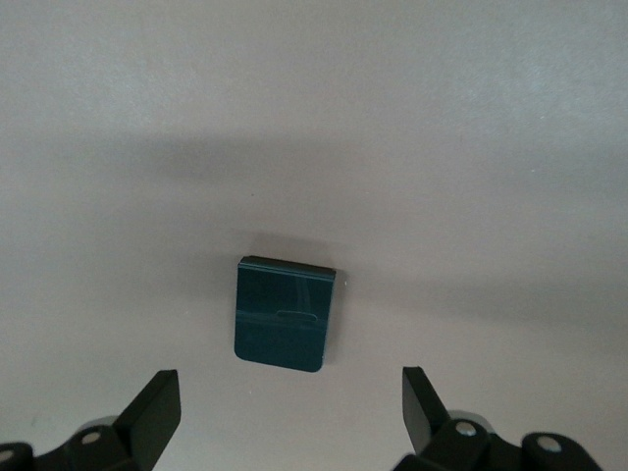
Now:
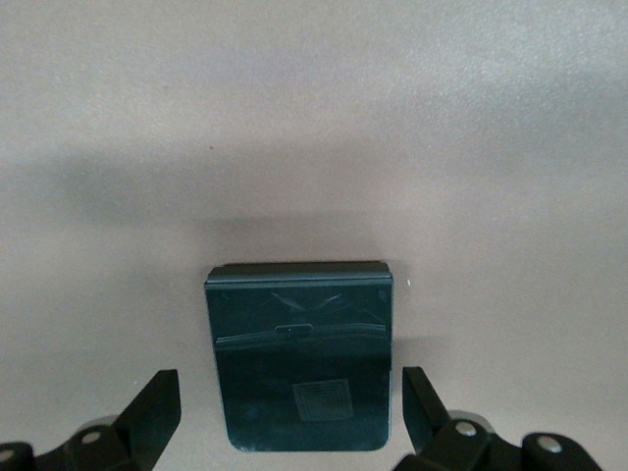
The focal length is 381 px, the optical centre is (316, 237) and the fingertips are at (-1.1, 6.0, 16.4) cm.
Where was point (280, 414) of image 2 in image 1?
[265, 342]
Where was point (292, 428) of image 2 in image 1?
[270, 351]
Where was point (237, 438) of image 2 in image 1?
[240, 350]
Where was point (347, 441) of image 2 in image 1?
[299, 363]
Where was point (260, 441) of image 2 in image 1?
[251, 354]
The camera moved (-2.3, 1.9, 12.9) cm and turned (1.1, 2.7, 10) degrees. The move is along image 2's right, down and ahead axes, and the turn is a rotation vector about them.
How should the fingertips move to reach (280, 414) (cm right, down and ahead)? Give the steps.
Same point in image 1: (265, 342)
Lens distortion: small
With the camera's turn undone = (265, 342) rotated by (-1.1, -2.7, -10) degrees = (266, 360)
Shift in y = 360 - 414 = -54 px
Pixels from centre = 360 - 237 = 123 px
Depth = (focal length · move down - pixels from centre · move ahead) / shift = (381 · 1.9 - 123 · 12.9) / (-54) = (723.9 - 1586.7) / (-54) = -862.8 / (-54) = 16.0 cm
Right of the camera = (x - centre x) · depth / focal length = (280 - 316) · 16.0 / 381 = -1.5 cm
Down from the camera = (y - centre y) · depth / focal length = (414 - 237) · 16.0 / 381 = 7.4 cm
Offset = (right, down, depth) - fingertips = (-1.5, 7.4, 16.0) - (-1.1, 6.0, 16.4) = (-0.4, 1.4, -0.4) cm
Is that point where the fingertips would close? maybe
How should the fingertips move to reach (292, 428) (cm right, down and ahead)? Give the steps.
Same point in image 1: (270, 351)
Lens distortion: small
With the camera's turn undone = (270, 351) rotated by (-1.1, -2.7, -10) degrees = (273, 368)
Shift in y = 368 - 428 = -60 px
Pixels from centre = 368 - 237 = 131 px
Depth = (focal length · move down - pixels from centre · move ahead) / shift = (381 · 1.9 - 131 · 12.9) / (-60) = (723.9 - 1689.9) / (-60) = -966 / (-60) = 16.1 cm
Right of the camera = (x - centre x) · depth / focal length = (292 - 316) · 16.1 / 381 = -1.0 cm
Down from the camera = (y - centre y) · depth / focal length = (428 - 237) · 16.1 / 381 = 8.1 cm
Offset = (right, down, depth) - fingertips = (-1.0, 8.1, 16.1) - (-1.1, 6.0, 16.4) = (0.1, 2.1, -0.3) cm
Is that point where the fingertips would close? no
